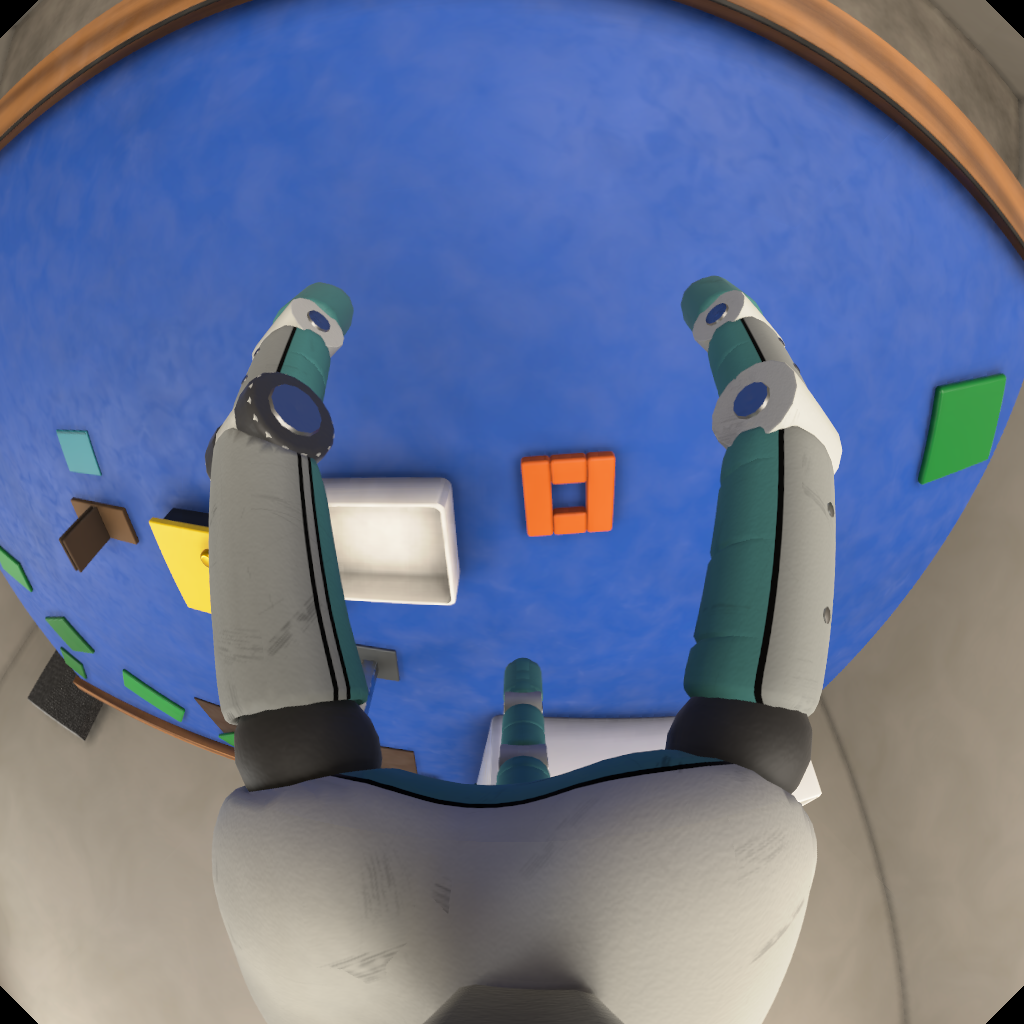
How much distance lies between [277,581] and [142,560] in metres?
0.590

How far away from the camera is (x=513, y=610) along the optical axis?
425mm

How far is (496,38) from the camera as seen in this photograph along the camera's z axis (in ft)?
0.460

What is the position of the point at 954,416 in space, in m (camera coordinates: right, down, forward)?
(0.468, -0.101, 0.258)

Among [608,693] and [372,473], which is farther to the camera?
[608,693]

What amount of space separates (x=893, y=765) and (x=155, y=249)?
2465 millimetres

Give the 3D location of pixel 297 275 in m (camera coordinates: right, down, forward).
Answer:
(-0.150, -0.165, 0.235)

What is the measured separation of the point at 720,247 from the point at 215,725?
1.179 metres

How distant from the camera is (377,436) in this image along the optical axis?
31.1cm

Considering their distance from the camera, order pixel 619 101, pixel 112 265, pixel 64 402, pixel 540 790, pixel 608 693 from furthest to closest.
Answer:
pixel 608 693
pixel 64 402
pixel 112 265
pixel 619 101
pixel 540 790

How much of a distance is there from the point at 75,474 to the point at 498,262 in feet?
1.849

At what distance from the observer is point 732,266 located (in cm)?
22.8

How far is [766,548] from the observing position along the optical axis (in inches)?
1.75

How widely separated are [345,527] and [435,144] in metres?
0.314

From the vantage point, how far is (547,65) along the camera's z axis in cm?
15.3

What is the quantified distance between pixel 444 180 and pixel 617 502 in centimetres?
27.7

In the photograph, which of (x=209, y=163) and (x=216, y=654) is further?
(x=209, y=163)

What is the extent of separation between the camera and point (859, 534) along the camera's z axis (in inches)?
14.37

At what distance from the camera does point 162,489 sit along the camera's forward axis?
0.339m

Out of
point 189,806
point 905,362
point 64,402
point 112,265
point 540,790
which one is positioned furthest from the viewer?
point 189,806

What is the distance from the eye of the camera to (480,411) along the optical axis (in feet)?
0.983

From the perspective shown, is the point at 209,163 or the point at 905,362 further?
the point at 905,362

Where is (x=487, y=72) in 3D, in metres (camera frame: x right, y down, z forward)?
(-0.015, -0.271, 0.157)
